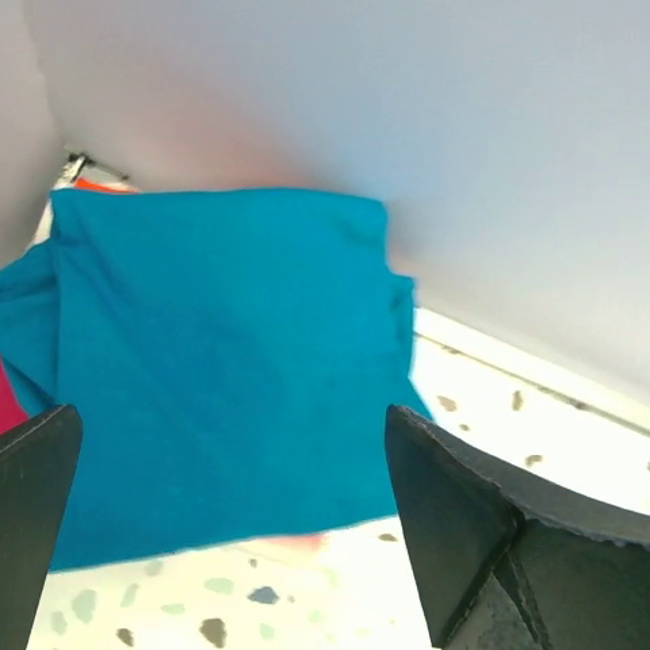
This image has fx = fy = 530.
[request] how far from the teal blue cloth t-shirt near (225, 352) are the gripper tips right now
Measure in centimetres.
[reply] 16 centimeters
